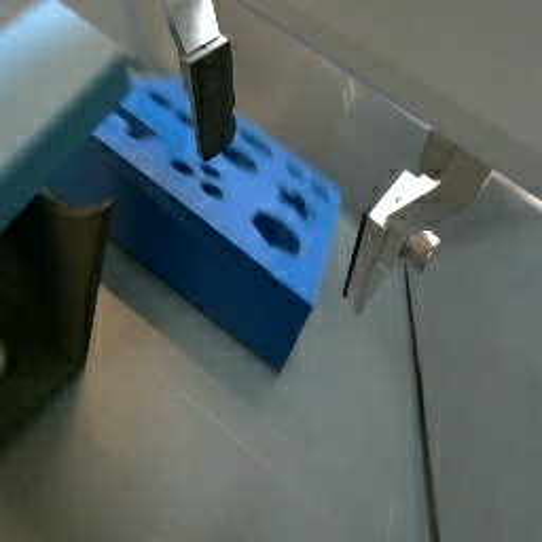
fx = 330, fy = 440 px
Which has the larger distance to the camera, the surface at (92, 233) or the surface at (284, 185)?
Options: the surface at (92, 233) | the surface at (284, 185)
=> the surface at (284, 185)
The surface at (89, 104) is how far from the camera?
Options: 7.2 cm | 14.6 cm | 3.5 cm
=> 14.6 cm
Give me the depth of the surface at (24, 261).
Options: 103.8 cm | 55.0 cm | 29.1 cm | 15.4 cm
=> 15.4 cm
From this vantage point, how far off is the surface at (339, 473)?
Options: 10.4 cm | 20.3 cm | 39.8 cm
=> 20.3 cm
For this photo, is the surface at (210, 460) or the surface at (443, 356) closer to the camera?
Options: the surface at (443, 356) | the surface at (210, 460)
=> the surface at (210, 460)
